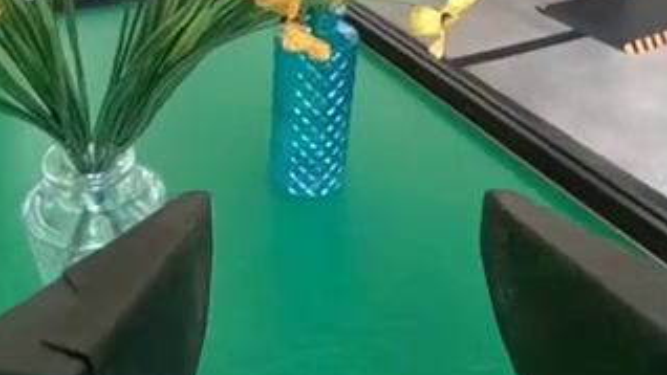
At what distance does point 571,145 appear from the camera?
1.796ft

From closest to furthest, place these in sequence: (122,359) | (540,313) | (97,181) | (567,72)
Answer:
(122,359) → (540,313) → (97,181) → (567,72)

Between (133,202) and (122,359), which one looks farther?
(133,202)

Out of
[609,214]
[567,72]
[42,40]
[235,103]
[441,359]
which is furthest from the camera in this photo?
[567,72]

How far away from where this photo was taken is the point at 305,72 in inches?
16.97

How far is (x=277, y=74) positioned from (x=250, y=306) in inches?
5.90

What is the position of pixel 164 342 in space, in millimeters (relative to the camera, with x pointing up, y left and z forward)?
(-17, 19, 78)

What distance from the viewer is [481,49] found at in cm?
278.0

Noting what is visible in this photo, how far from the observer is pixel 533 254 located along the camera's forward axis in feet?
0.31

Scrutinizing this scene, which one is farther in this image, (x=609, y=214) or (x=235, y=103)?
(x=235, y=103)

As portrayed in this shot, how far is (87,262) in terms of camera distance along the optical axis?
78 mm

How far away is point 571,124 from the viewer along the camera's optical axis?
239.8 cm

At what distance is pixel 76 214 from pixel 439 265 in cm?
23.7

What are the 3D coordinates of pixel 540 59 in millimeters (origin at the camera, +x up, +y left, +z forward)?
(521, -828, 2777)

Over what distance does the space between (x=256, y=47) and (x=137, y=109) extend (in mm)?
399

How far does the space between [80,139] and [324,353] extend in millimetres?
182

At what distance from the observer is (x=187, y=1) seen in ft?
0.82

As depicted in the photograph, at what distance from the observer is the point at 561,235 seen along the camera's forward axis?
0.292 feet

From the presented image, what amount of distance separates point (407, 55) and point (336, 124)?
220 millimetres

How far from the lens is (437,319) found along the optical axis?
16.37 inches

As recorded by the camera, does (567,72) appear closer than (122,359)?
No

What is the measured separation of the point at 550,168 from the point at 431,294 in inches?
6.57

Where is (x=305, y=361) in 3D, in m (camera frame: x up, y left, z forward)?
(-0.093, 0.016, 0.383)
